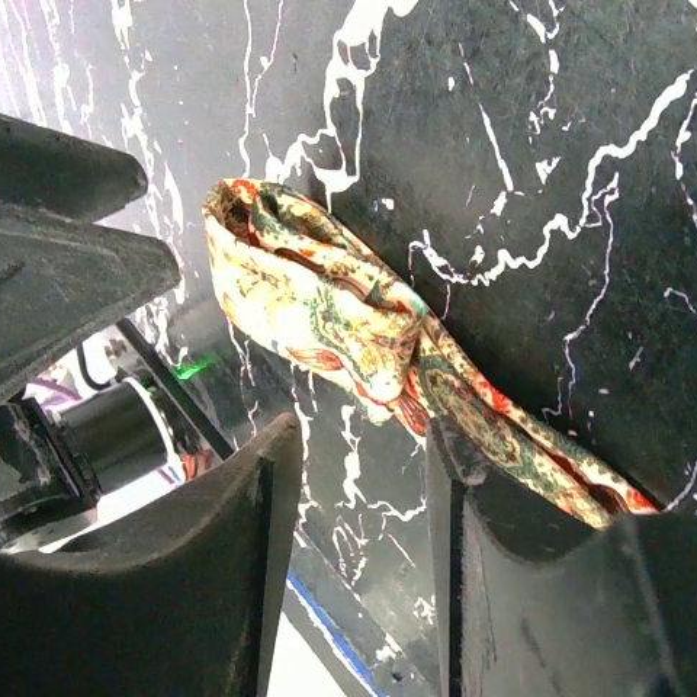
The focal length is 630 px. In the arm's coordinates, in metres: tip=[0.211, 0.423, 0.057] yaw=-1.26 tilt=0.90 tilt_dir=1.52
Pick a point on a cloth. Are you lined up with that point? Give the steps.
Cloth: at (312, 296)
Going straight down, the gripper lands at: (444, 383)
Error right in the picture ≈ -0.033 m
Error up in the picture ≈ 0.019 m
Picture right, in the arm's axes = (cos(yaw), sin(yaw)) = (cos(-1.26), sin(-1.26)) = (0.306, -0.952)
Picture up, in the arm's axes = (-sin(yaw), cos(yaw)) = (0.952, 0.306)
Move = error right × picture right + error up × picture up = -0.033 × (0.306, -0.952) + 0.019 × (0.952, 0.306) = (0.008, 0.037) m
New position = tip + move = (0.211, 0.423) + (0.008, 0.037) = (0.219, 0.460) m
Length of the move = √(0.008² + 0.037²) = 0.038 m
Lined up (within 0.02 m)? 0.038 ≥ 0.02, so no
